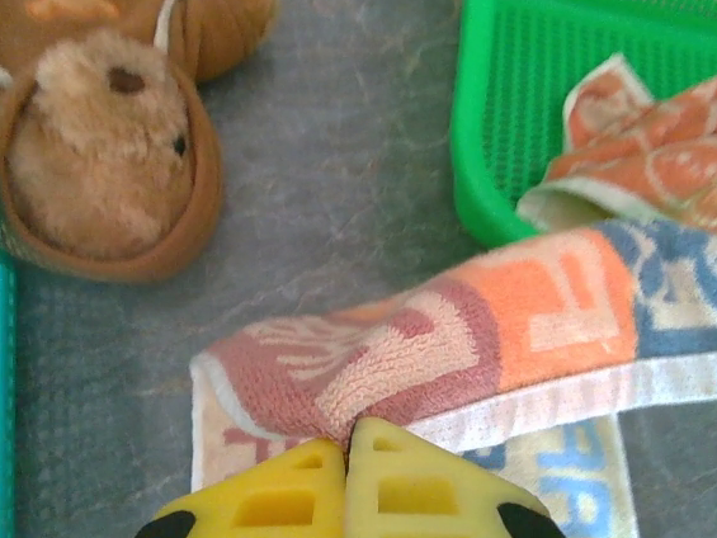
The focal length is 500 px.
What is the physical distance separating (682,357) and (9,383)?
0.772 ft

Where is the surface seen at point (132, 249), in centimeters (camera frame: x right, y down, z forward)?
(-10.0, -0.9, 21.6)

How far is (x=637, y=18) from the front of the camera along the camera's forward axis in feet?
1.234

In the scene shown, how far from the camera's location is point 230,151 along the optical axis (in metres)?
0.310

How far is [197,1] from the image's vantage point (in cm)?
26.4

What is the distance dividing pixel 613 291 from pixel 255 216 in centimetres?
21.4

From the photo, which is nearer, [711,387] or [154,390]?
[711,387]

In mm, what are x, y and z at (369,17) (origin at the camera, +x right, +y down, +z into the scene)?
(8, -177, 347)

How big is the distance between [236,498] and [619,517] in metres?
0.314

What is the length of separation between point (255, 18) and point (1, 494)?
0.256 meters

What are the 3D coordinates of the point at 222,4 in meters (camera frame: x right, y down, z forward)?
(-0.075, -0.145, 0.268)

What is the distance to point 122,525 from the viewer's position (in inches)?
10.27

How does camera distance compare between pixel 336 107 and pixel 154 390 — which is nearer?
pixel 154 390

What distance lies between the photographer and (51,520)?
255 mm

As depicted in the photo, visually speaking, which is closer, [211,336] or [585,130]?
[211,336]

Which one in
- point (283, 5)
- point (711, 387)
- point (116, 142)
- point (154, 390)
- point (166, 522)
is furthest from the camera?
point (283, 5)

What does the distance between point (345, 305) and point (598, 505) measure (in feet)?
0.629

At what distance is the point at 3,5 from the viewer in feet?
0.687

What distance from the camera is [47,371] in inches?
10.55

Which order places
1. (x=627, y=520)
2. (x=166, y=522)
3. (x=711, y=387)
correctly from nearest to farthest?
(x=166, y=522), (x=711, y=387), (x=627, y=520)

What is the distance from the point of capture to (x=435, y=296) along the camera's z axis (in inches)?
4.88

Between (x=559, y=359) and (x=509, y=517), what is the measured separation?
7.4 cm

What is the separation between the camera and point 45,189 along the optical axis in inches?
7.87
